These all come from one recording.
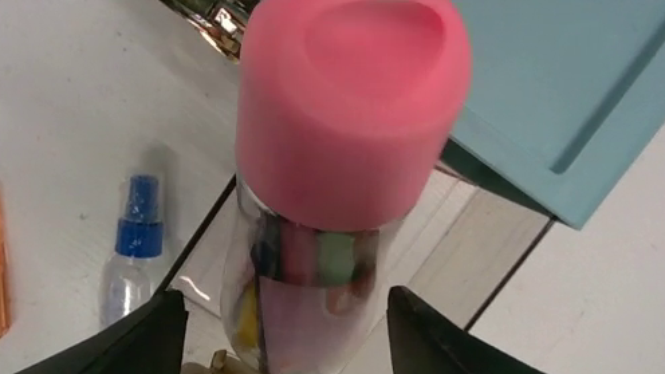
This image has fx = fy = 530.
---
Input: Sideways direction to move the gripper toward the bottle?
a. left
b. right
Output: a.
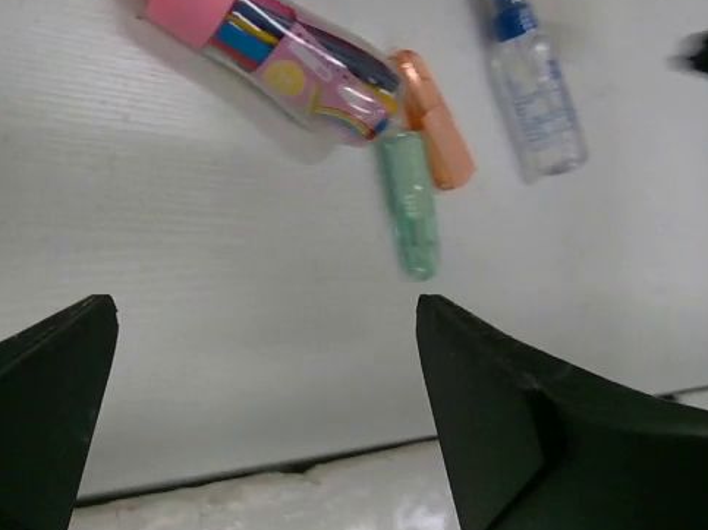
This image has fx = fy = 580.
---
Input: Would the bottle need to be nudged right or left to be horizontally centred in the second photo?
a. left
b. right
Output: a.
